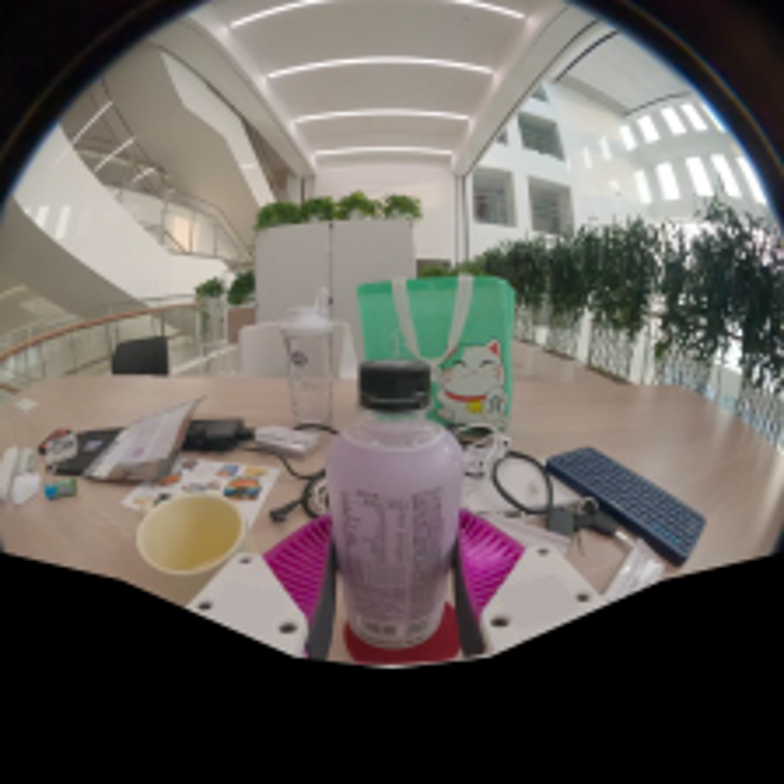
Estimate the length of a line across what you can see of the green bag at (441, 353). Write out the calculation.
Actual span ≈ 24.3 cm
Opposite edges: (365, 353), (509, 353)
Apparent span = 509 − 365 = 144 px
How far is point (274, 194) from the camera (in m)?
6.046
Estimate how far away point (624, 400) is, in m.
0.692
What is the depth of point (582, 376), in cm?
260.8
